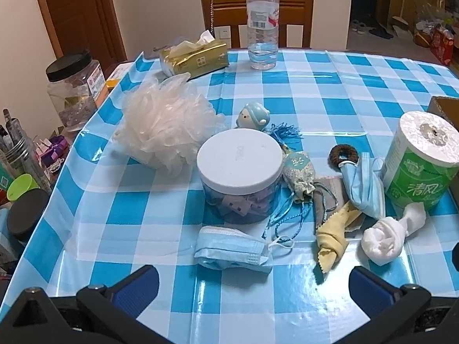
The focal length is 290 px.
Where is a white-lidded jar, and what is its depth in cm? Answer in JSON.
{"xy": [240, 175], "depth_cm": 31.0}
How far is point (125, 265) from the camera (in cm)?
32.1
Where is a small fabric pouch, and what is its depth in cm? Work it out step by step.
Position in the image: (299, 175)
Edge pixels: (285, 182), (313, 167)
Apparent size = sqrt((313 - 285)^2 + (182 - 167)^2) = 32 px
Actual size ≈ 4.3 cm
Depth = focal length * actual size / apparent size = 290 * 4.3 / 32 = 39.0 cm
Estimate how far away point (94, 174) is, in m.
0.415
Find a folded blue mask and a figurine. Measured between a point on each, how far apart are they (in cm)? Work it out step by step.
Folded blue mask: pixel (233, 250), depth ≈ 29.1 cm
Figurine: pixel (254, 115), depth ≈ 43.0 cm
Gap in the image plane ≈ 18.1 cm
Depth gap = 43.0 - 29.1 = 13.9 cm
Straight-line distance = sqrt(gap in the image plane^2 + depth gap^2) = sqrt(18.1^2 + 13.9^2) = 22.8 cm
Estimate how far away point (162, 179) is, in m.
0.405
